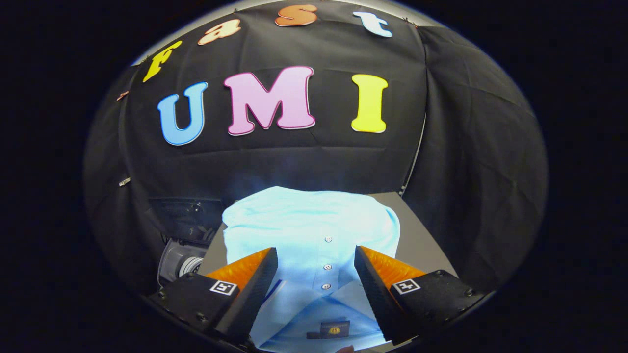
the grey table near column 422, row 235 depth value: 25.1 cm
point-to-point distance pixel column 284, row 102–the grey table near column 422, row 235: 65.7 cm
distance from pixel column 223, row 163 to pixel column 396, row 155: 81.4 cm
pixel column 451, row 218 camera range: 55.1 cm
